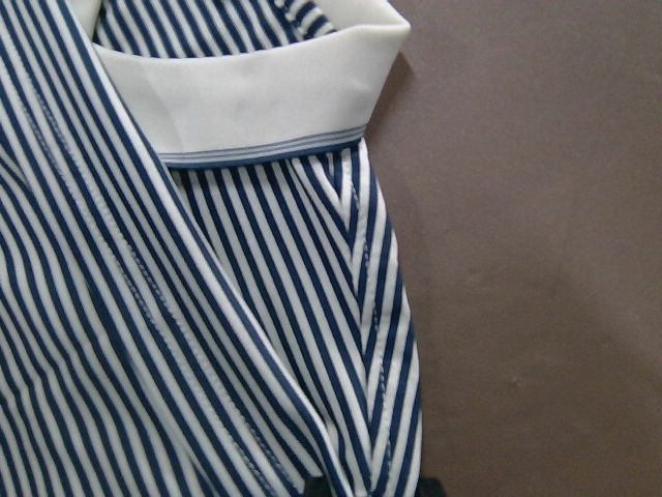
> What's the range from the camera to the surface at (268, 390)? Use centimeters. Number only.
15.5
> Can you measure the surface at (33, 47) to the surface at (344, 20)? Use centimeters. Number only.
12.1
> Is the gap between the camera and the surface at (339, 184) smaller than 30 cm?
yes
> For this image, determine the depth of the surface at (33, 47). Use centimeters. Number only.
18.3
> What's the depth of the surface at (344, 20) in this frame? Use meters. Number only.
0.166
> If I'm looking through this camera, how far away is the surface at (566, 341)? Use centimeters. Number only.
15.0
